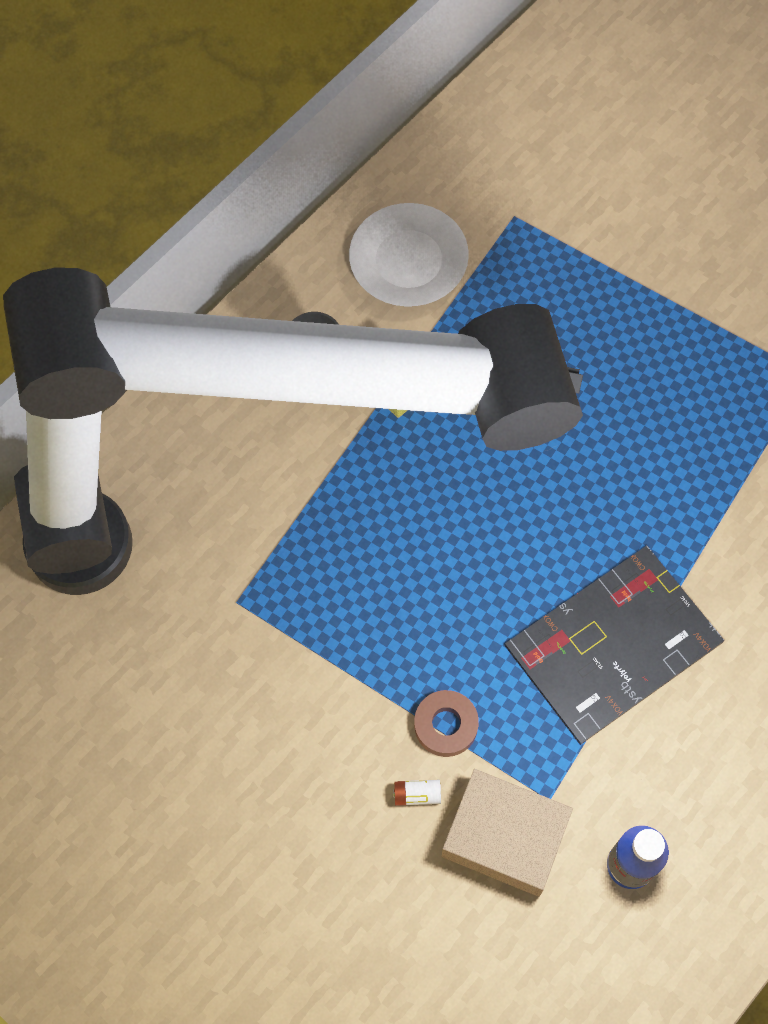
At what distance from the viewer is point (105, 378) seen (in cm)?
130.5

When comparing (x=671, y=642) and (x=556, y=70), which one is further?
(x=556, y=70)

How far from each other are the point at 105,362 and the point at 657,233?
876 mm

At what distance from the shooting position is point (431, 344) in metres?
1.333

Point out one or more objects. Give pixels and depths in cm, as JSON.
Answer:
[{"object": "bottle", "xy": [637, 857], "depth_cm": 150.4}, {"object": "plate", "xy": [408, 254], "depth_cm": 189.5}]

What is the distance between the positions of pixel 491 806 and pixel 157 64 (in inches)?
77.30

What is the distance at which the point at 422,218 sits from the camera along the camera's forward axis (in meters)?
1.906

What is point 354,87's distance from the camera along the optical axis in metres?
1.837

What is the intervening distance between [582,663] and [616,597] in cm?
8.9

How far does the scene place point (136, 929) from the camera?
1599mm

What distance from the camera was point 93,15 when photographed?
3071mm

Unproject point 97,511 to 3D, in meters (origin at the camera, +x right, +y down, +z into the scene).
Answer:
(-0.314, -0.001, 1.646)

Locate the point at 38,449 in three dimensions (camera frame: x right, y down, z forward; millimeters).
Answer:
(-336, -61, 1459)

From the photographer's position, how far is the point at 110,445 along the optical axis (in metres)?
1.808

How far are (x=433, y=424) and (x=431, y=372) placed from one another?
1.586 ft

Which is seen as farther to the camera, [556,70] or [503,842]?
[556,70]

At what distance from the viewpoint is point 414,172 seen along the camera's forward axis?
194.5 centimetres

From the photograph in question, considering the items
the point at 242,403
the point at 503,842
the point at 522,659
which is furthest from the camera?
the point at 242,403
